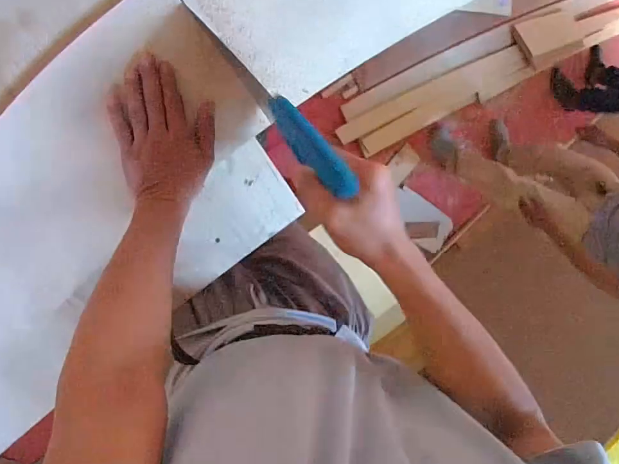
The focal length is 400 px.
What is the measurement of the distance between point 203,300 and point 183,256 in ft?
0.260

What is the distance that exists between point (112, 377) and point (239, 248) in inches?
13.82

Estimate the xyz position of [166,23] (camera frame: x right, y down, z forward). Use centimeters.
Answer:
(-16.8, -25.5, 40.5)

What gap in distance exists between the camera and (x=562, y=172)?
1.481m

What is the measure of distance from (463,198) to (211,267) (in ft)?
4.757

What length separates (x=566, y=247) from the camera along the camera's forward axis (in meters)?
1.093

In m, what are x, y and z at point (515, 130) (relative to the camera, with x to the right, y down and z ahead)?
(0.976, -0.503, 1.665)

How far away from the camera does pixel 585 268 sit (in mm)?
1019

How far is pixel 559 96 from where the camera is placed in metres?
1.686

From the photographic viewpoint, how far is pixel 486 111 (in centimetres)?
159.6

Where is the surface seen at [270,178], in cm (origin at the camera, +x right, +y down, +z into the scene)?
(-5.5, -7.6, 56.1)

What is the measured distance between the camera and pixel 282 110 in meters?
0.371

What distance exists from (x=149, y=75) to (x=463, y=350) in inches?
18.26

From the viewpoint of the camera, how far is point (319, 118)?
1.329 meters

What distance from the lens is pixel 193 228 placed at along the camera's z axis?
1.831 ft

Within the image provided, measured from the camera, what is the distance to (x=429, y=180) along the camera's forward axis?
1661 mm
